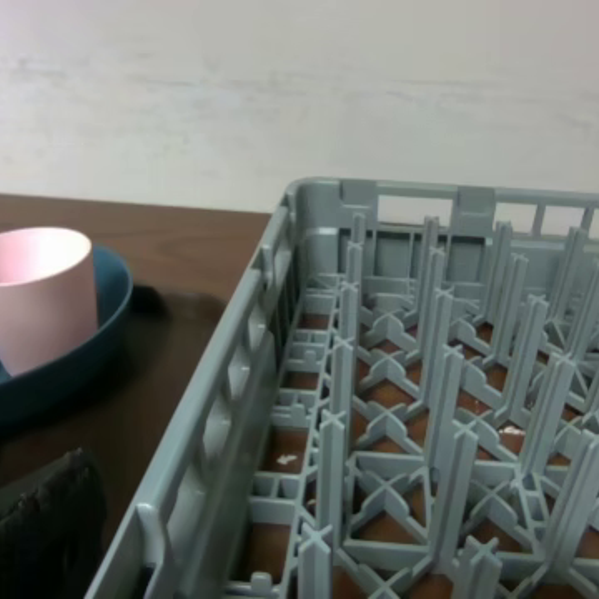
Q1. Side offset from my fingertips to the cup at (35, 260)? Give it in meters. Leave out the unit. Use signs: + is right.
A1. -0.210

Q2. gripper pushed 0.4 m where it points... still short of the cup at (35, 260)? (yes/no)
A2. No.

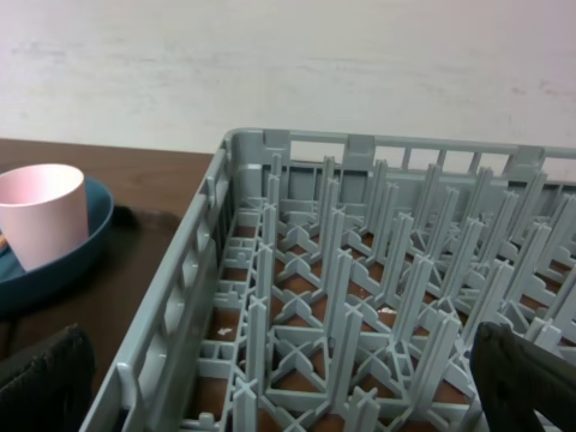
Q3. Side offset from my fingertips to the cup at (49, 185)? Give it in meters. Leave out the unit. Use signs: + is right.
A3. -0.205

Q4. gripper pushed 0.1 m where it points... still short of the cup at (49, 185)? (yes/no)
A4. Yes.

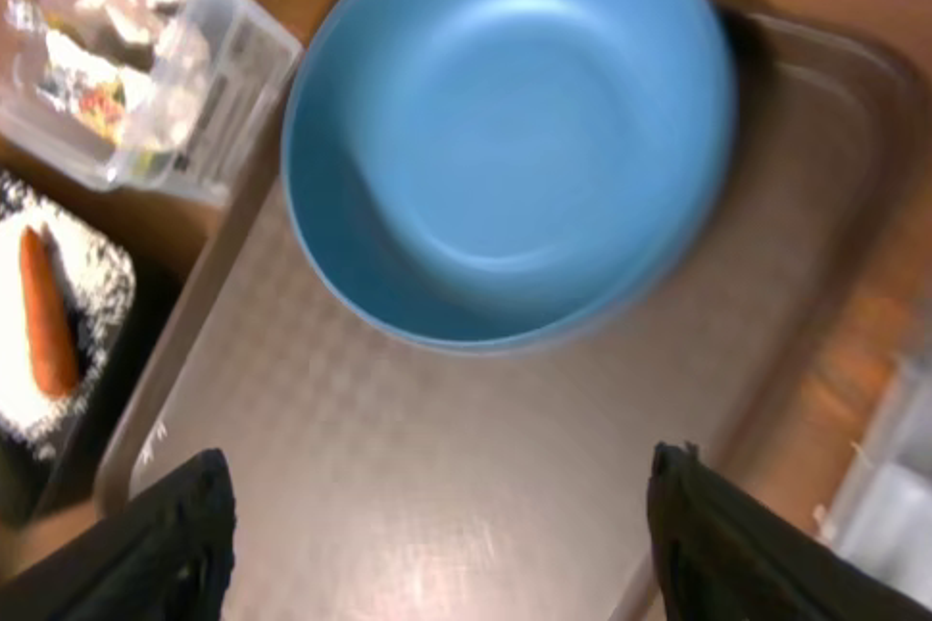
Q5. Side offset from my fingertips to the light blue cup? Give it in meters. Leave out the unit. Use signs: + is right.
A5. +0.039

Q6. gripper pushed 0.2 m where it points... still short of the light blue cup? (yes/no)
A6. Yes.

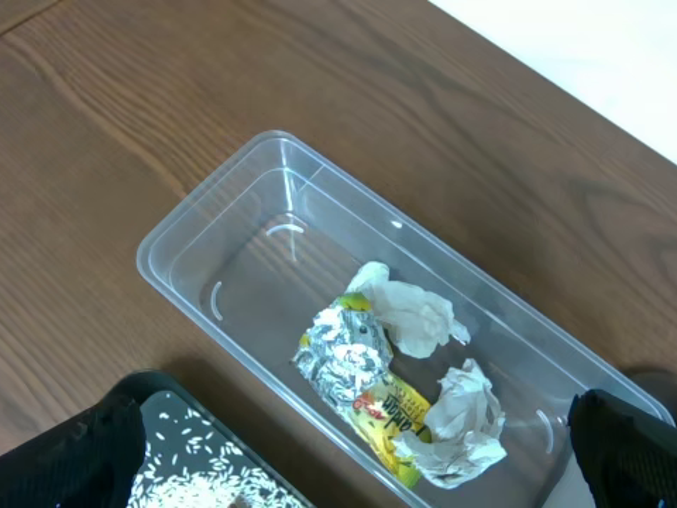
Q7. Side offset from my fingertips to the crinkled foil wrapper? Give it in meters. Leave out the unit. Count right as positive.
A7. -0.007

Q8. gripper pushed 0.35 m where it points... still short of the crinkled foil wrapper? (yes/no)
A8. No.

